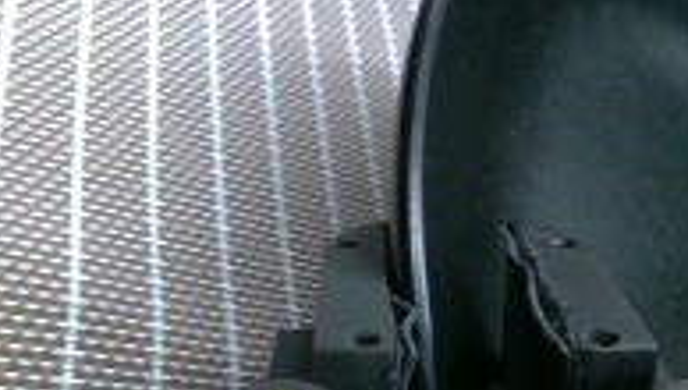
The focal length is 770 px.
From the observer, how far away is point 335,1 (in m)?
0.196

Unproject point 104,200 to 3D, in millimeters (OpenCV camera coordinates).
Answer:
(-38, 1, 126)

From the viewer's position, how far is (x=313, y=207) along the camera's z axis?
0.154 meters

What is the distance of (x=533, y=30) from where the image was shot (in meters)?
0.161

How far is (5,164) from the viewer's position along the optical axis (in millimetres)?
119

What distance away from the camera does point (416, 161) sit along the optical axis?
0.313 ft

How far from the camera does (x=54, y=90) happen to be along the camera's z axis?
0.132 meters

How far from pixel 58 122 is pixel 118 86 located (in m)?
0.015

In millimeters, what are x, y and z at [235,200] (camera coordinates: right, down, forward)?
(-20, 1, 142)

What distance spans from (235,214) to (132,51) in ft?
0.120

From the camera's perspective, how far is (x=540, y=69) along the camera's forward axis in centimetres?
16.1

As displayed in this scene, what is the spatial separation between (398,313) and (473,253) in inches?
1.30

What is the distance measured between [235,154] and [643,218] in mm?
94

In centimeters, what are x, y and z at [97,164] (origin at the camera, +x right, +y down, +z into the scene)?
(-4.0, -0.5, 12.9)

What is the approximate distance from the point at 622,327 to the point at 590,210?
0.094 m

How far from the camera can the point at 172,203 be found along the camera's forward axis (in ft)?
0.437

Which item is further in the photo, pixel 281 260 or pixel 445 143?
pixel 281 260

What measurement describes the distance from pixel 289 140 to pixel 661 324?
0.091 meters

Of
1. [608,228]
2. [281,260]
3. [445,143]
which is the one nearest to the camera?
[445,143]

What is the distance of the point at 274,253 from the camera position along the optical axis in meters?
0.141

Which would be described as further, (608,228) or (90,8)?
(608,228)

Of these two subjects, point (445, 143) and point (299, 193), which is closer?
point (445, 143)

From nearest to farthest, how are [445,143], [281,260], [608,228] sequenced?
[445,143], [281,260], [608,228]
